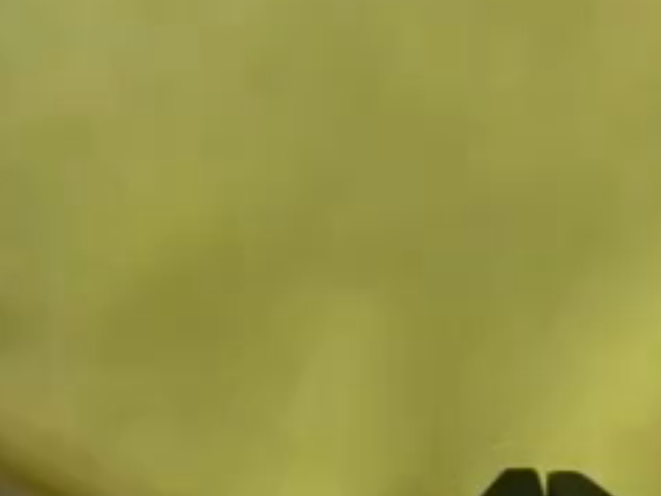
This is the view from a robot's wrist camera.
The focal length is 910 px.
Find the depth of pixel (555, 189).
0.149 meters
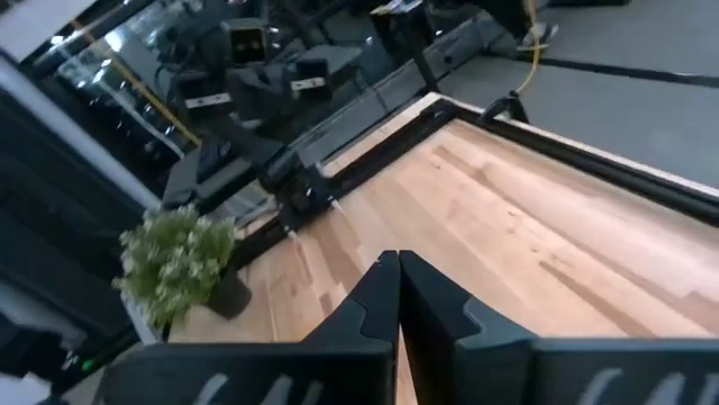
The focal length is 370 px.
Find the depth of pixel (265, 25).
0.455 meters
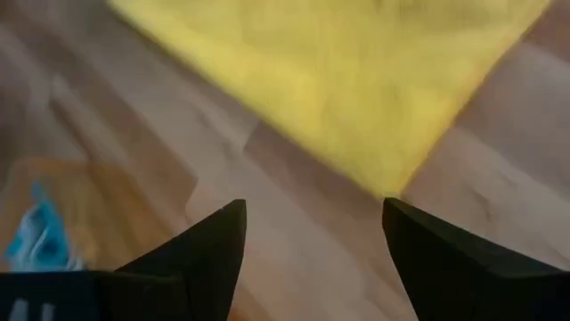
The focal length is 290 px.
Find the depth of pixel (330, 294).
0.182 meters
